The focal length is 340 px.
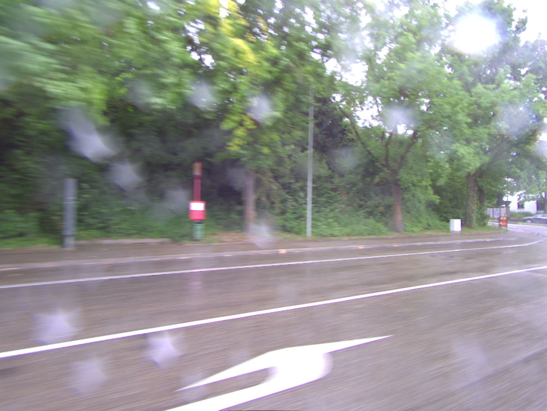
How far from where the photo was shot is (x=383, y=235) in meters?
19.3

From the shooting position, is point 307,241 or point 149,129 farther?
point 149,129

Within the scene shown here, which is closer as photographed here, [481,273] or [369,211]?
[481,273]

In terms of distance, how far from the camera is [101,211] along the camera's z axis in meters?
14.1

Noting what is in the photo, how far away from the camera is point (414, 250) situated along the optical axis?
12.4 meters

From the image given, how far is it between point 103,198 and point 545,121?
33438 millimetres

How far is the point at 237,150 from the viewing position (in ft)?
47.0

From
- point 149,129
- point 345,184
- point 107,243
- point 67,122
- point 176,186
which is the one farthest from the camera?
point 345,184

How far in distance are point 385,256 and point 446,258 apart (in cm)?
180

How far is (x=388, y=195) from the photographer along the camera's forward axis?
25316mm

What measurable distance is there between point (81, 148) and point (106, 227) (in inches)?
174

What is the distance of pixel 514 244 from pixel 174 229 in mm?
15136

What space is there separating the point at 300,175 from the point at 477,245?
12.2 metres

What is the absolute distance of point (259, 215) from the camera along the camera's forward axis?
19.2 m

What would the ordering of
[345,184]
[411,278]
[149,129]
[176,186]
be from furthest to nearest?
[345,184] > [176,186] > [149,129] > [411,278]

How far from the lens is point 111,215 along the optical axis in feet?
44.8

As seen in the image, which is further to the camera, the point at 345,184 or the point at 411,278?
the point at 345,184

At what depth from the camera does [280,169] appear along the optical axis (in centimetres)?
1896

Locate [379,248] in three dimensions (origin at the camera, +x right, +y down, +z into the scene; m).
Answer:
(4.19, 1.62, 13.45)

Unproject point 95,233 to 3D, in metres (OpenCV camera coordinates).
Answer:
(-7.10, 1.08, 13.20)

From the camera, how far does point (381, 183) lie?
25.7 meters

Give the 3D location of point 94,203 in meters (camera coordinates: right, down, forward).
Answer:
(-7.76, -0.07, 14.38)

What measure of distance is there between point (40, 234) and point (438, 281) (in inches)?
500
